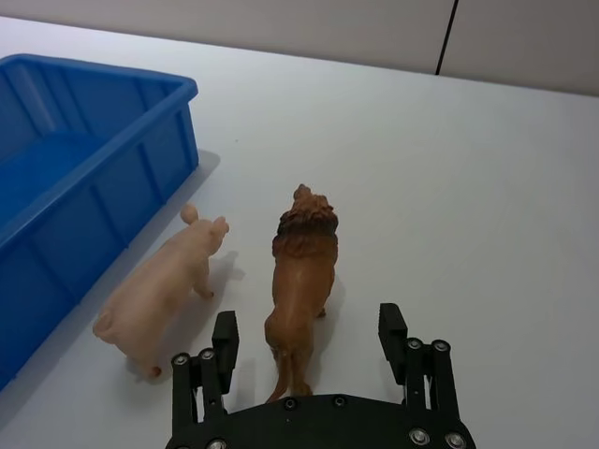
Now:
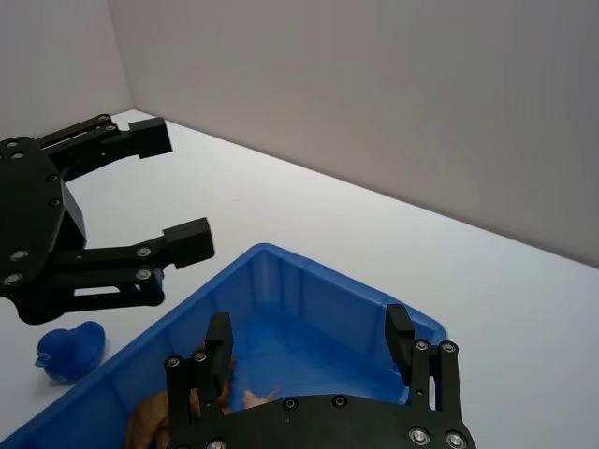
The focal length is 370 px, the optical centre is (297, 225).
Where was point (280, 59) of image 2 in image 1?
out of view
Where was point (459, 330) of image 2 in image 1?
[250, 121]
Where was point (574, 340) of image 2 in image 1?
[349, 112]
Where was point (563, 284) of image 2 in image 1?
[350, 80]
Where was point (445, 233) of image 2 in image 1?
[251, 61]
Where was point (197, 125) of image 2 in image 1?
out of view
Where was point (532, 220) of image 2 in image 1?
[323, 33]
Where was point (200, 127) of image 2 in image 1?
out of view
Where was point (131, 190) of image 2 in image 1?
out of view
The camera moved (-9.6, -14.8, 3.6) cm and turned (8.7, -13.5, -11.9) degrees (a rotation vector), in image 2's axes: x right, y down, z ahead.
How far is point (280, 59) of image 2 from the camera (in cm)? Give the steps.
Same point in image 1: out of view, so can't triangulate
Depth ≈ 54.1 cm
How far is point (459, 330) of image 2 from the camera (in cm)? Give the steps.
Same point in image 1: (250, 121)
Lens distortion: small
Without the rotation = (250, 121) rotated by (-8.7, 13.5, 11.9) degrees = (353, 181)
Parallax in y = 181 - 330 = -149 px
Pixels from centre = 181 - 225 = -44 px
Depth = (focal length * move down - pixels from centre * move ahead) / parallax = (370 * (-14.8) - (-44) * 3.6) / (-149) = (-5476 - (-158.4)) / (-149) = -5317.6 / (-149) = 35.7 cm
